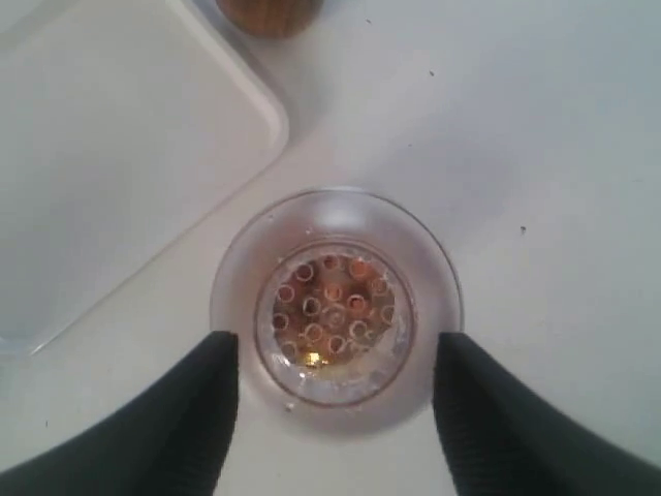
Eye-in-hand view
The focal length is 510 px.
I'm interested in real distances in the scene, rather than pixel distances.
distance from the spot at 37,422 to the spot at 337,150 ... 259 mm
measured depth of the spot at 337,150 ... 353 mm
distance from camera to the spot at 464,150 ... 359 mm
